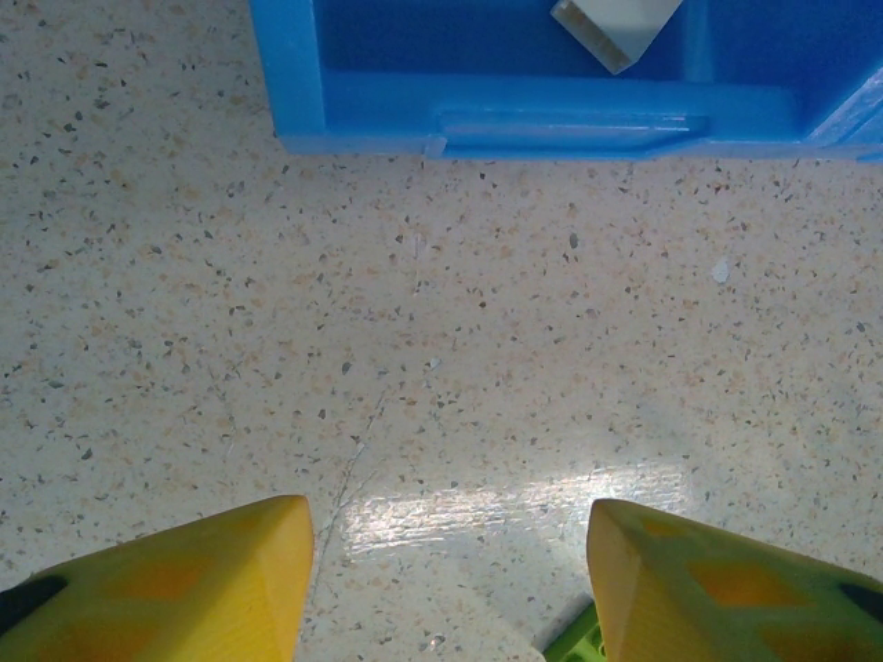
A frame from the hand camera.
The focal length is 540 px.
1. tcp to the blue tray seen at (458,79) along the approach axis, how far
roughly 3.0 in
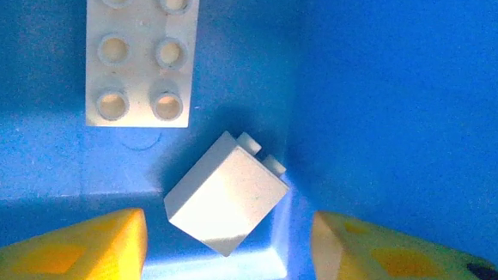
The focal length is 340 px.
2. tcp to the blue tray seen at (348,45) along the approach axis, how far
roughly 1.5 in
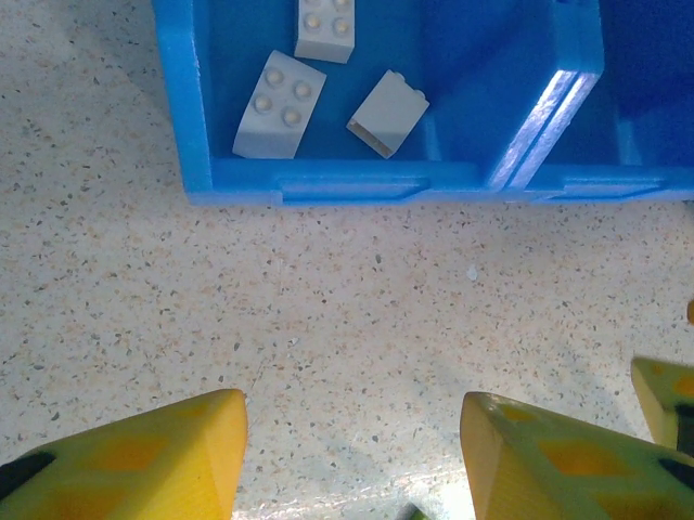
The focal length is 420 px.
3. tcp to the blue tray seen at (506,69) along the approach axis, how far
roughly 5.7 in
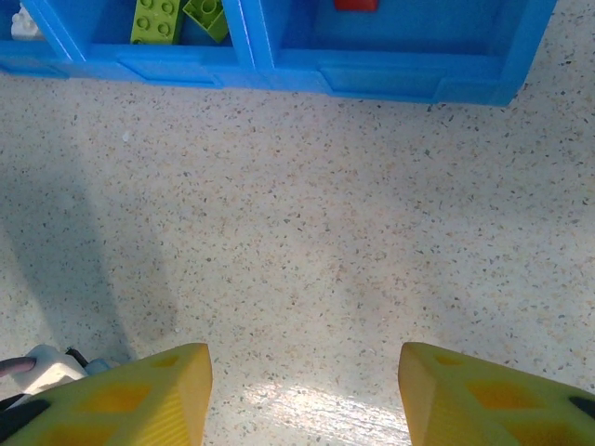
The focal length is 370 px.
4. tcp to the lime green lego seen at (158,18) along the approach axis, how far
roughly 10.1 in
